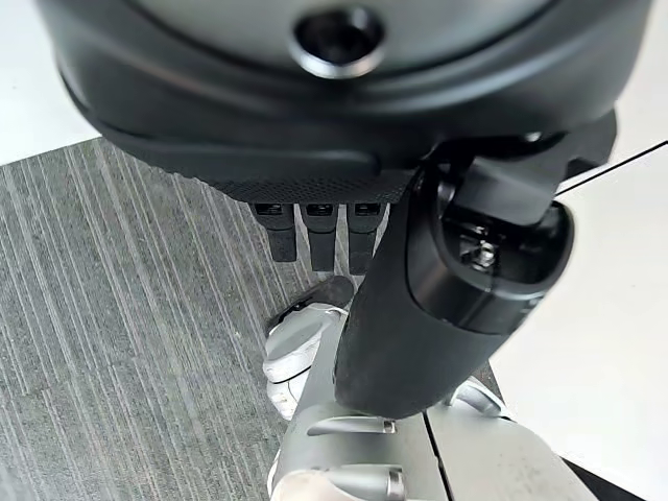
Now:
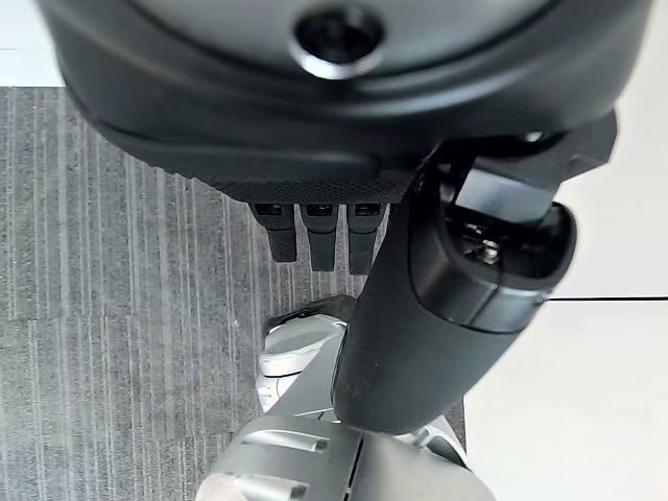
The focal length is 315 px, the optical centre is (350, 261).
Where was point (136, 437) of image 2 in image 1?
[176, 470]
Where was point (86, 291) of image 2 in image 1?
[86, 347]
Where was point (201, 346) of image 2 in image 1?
[211, 365]
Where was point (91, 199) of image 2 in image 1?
[64, 260]
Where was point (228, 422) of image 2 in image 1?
[259, 430]
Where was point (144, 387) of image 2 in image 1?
[169, 421]
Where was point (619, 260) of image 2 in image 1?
hidden
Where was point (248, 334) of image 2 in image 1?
[253, 341]
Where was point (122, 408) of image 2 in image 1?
[155, 447]
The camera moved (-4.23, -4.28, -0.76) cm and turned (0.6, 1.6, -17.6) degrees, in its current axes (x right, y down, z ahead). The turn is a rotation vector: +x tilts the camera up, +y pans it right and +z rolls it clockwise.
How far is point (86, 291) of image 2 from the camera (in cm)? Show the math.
Same point in image 1: (86, 347)
Lens distortion: small
Corrected for the turn = (86, 347) rotated by (-0.6, -1.6, 17.6) degrees = (56, 265)
Parallax in x = 56 - 86 = -30 px
Pixels from centre = 56 - 350 = -294 px
Depth = (focal length * move right - pixels from centre * move ahead) / parallax = (315 * (-4.23) - (-294) * (-0.76)) / (-30) = (-1332.45 - 223.44) / (-30) = -1555.89 / (-30) = 51.9 cm
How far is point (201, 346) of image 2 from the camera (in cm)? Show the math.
Same point in image 1: (211, 365)
Lens distortion: small
Corrected for the turn = (211, 365) rotated by (-0.6, -1.6, 17.6) degrees = (174, 321)
Parallax in x = 174 - 201 = -27 px
Pixels from centre = 174 - 350 = -176 px
Depth = (focal length * move right - pixels from centre * move ahead) / parallax = (315 * (-4.23) - (-176) * (-0.76)) / (-27) = (-1332.45 - 133.76) / (-27) = -1466.21 / (-27) = 54.3 cm
